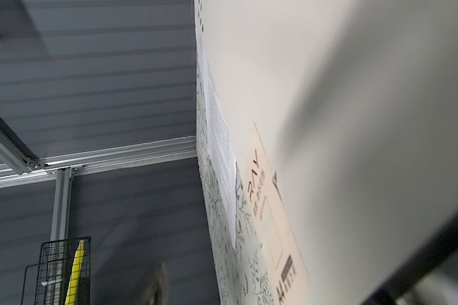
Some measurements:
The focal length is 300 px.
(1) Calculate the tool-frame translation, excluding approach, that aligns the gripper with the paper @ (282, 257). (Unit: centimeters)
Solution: Right 1.4cm, then down 4.6cm.
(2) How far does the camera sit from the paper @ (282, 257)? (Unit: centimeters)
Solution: Approximately 15.5cm.
